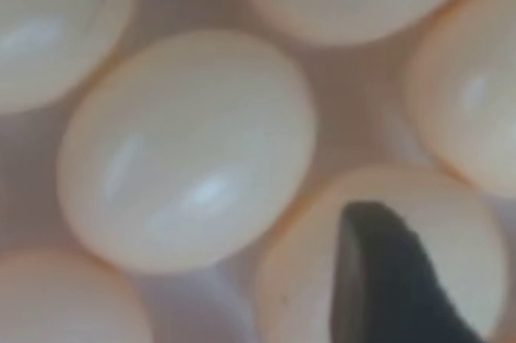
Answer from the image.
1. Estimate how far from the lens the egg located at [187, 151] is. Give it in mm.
174 millimeters
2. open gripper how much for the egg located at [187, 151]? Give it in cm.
5.4 centimeters
